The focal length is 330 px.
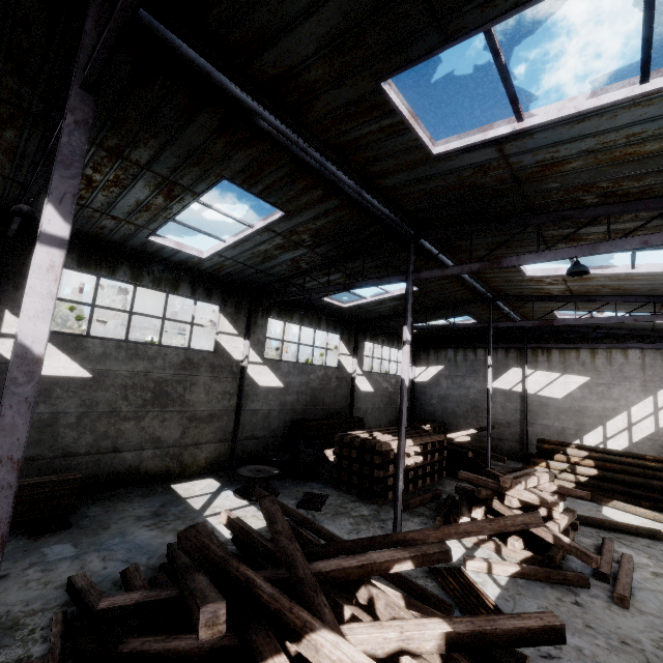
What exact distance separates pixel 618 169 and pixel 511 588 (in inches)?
340

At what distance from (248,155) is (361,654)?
808 centimetres

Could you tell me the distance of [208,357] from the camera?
44.3 feet

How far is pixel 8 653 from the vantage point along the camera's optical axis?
4.64m

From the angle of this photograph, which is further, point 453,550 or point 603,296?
point 603,296

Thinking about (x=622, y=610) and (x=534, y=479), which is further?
(x=534, y=479)

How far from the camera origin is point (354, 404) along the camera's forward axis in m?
20.7

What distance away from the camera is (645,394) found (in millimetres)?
17578

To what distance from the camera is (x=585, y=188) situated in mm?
6562

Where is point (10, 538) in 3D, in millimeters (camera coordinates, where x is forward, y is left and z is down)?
(7512, 7265, 4683)

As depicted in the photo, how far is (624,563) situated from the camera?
27.1 ft

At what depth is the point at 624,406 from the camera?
711 inches

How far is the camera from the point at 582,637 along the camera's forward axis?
5887 millimetres

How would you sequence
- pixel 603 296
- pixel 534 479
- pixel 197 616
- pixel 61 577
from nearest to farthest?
pixel 197 616
pixel 61 577
pixel 534 479
pixel 603 296

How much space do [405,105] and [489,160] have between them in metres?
1.97

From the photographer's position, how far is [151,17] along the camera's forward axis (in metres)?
4.44

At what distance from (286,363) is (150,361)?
251 inches

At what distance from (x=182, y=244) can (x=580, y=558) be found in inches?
540

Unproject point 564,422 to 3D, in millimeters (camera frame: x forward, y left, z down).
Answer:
(19656, -13790, 5375)

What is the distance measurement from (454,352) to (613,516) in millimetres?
13452

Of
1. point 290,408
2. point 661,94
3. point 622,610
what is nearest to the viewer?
point 661,94

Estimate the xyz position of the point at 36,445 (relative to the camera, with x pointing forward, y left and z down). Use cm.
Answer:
(947, 842, 327)

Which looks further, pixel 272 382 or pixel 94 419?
pixel 272 382
